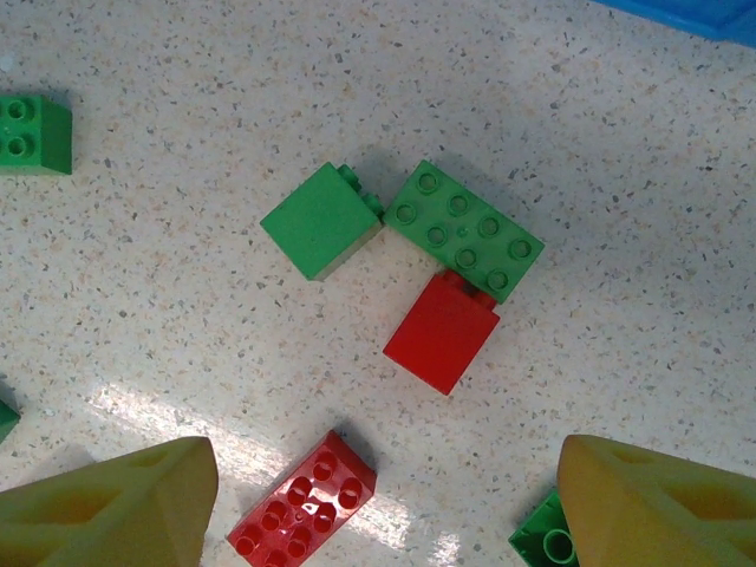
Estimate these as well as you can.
From the gripper's point of view, is the green lego at (434, 212) at most 10 millimetres off center from its aim line?
no

How do I get the green lego at (434, 212) to the location of the red lego at (332, 483)? Answer in camera directions: left/right, up/down, forward/back.
left by 44 millimetres, down by 118 millimetres and forward by 6 millimetres

